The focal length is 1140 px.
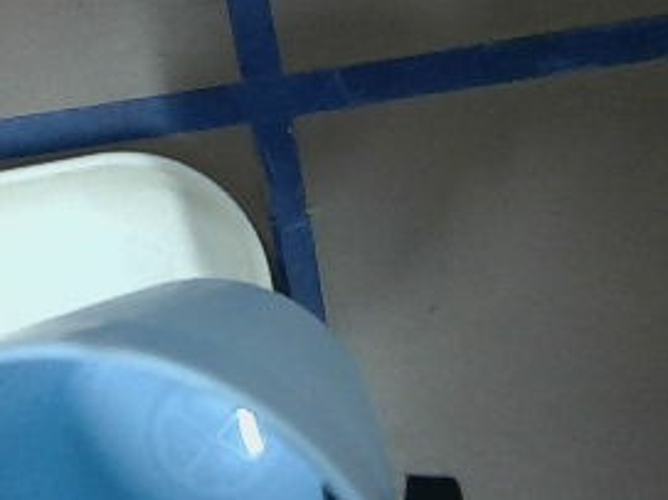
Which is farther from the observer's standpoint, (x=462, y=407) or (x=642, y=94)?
(x=462, y=407)

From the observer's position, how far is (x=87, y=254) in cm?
27.8

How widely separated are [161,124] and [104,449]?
0.293 feet

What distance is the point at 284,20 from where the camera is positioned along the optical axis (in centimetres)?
26.4

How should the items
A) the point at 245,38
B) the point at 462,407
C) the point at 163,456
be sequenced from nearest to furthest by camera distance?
1. the point at 163,456
2. the point at 245,38
3. the point at 462,407

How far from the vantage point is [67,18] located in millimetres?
266

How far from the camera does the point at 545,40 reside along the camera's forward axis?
0.264 metres

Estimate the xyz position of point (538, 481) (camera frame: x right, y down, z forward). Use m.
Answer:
(0.051, 0.058, 0.296)

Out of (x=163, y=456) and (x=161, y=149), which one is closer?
(x=163, y=456)

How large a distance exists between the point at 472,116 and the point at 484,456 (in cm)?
8.7

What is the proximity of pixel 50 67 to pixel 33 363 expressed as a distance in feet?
0.322

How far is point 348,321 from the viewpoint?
28.4cm

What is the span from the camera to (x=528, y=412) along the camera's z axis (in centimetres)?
29.1

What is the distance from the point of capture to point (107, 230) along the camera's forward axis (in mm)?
275

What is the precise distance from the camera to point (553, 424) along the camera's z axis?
0.958 ft

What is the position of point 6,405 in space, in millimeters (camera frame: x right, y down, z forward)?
(-54, 25, 190)

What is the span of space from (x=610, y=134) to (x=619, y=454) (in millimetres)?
82

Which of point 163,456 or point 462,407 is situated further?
point 462,407

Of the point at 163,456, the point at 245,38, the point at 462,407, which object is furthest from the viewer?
the point at 462,407

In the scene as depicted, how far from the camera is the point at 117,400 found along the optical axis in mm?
212

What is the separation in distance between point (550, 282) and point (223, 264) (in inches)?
3.13

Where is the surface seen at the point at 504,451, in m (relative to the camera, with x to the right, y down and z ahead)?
(0.043, 0.050, 0.294)
